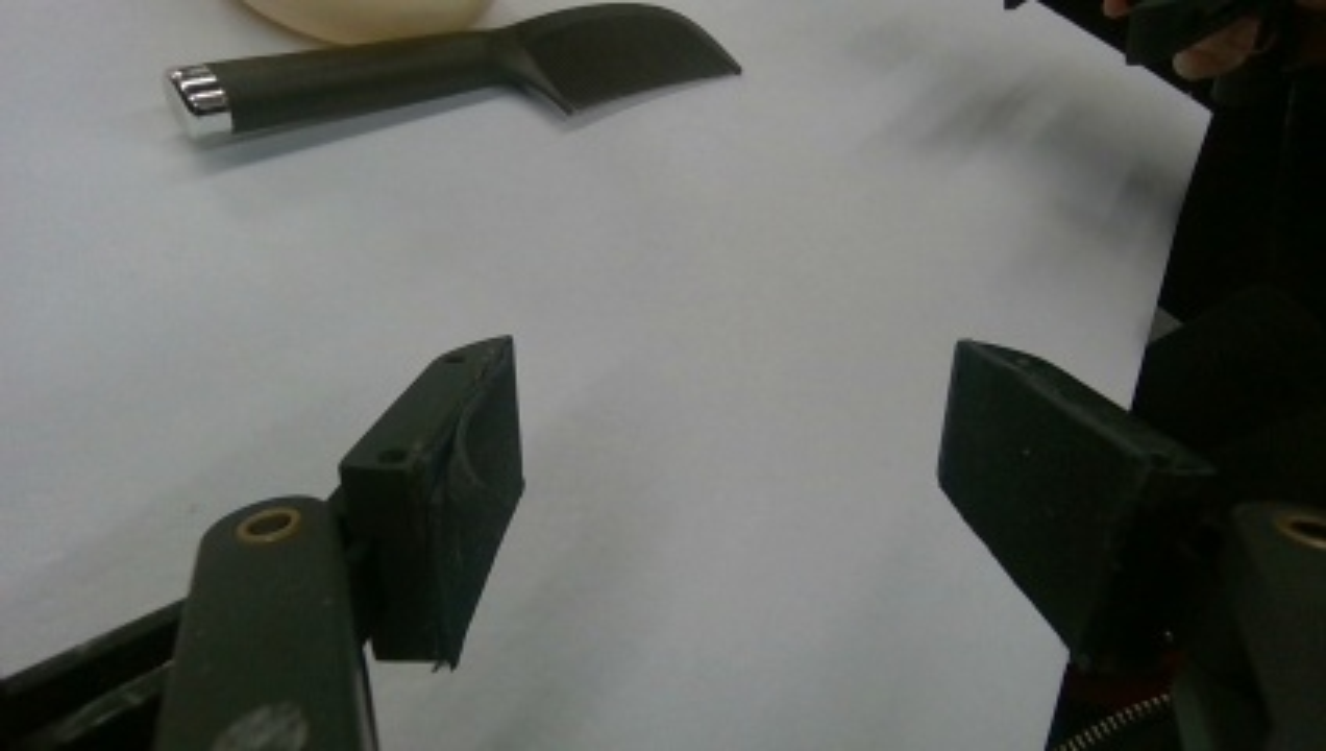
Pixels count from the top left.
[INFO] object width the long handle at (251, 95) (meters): 0.019
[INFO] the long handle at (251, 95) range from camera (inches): 7.4
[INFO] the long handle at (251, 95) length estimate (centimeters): 10.0
